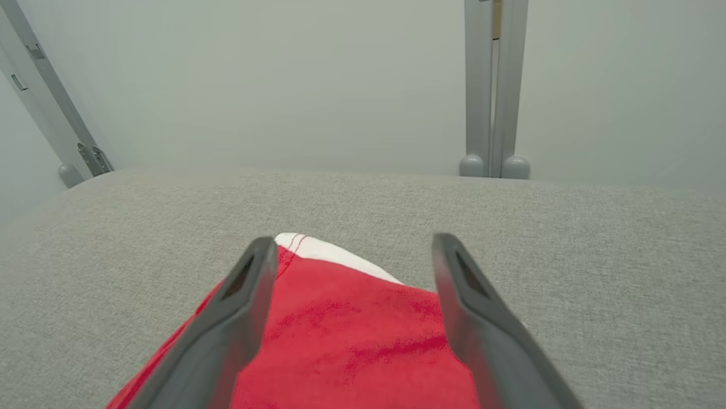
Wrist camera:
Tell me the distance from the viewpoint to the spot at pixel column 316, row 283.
Approximately 18.6 cm.
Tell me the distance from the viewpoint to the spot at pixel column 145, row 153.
Approximately 97.3 cm.
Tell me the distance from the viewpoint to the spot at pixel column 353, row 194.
Approximately 36.7 cm.
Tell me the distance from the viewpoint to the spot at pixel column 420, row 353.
Approximately 16.2 cm.
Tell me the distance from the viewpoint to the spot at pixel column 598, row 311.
Approximately 21.7 cm.
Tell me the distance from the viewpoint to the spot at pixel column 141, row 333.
Approximately 25.1 cm.
